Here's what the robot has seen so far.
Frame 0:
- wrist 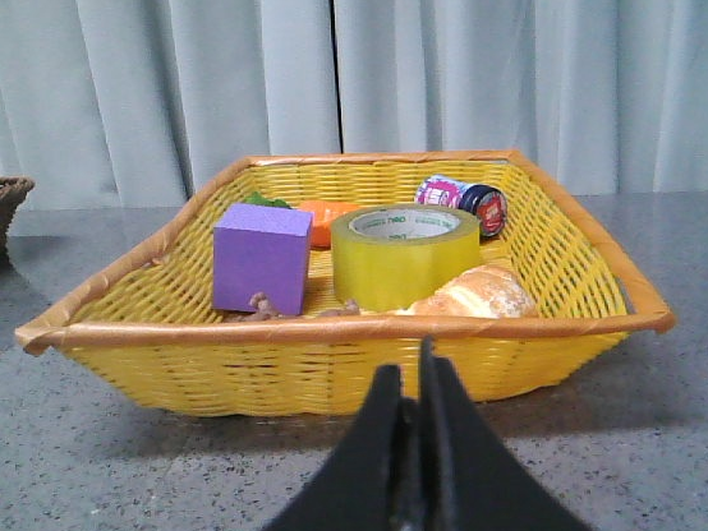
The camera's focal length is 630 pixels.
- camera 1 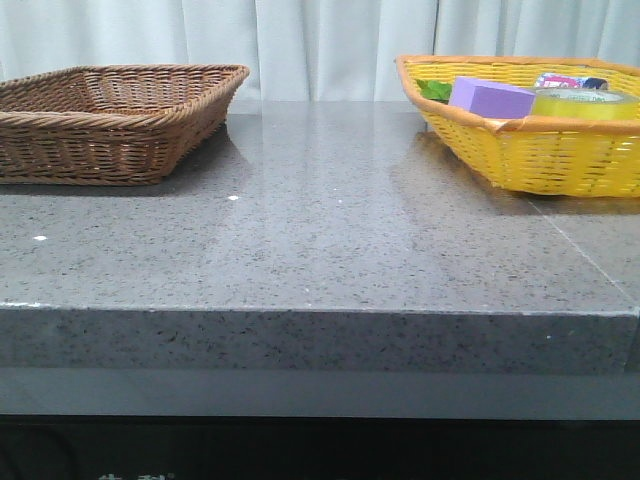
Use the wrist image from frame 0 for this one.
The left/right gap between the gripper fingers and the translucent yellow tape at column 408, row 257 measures 2 mm to the left.
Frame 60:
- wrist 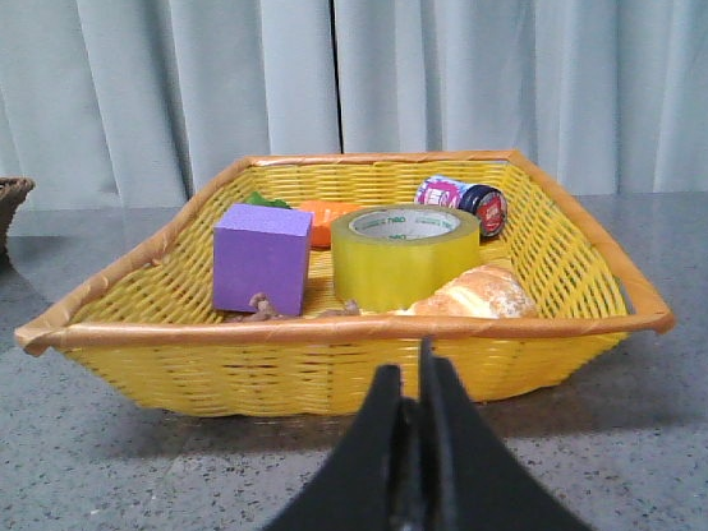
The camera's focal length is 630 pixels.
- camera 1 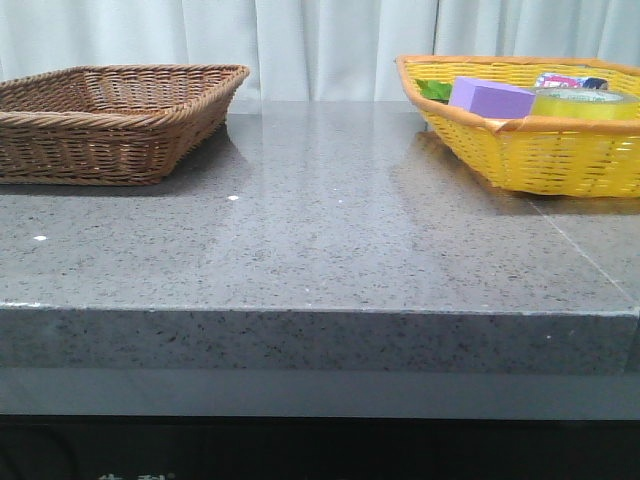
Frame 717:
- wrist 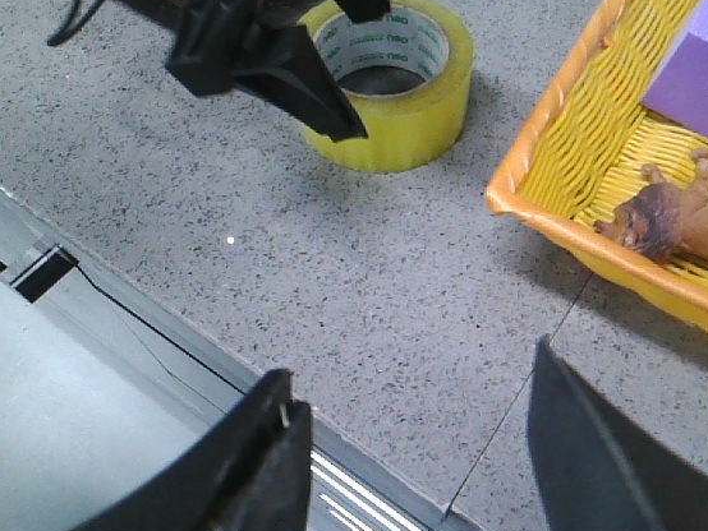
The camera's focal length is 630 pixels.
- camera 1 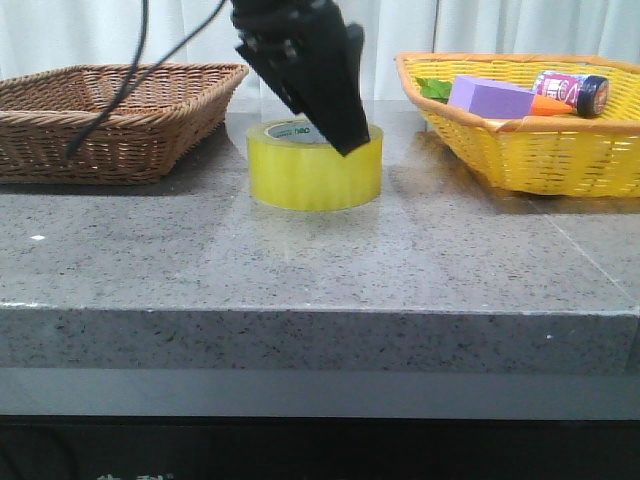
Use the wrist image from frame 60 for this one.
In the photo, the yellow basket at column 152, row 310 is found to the left of the gripper.
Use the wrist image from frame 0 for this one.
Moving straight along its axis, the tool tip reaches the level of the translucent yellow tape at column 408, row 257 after 284 mm.
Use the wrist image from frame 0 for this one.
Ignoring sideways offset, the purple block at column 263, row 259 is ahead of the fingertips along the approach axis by 287 mm.
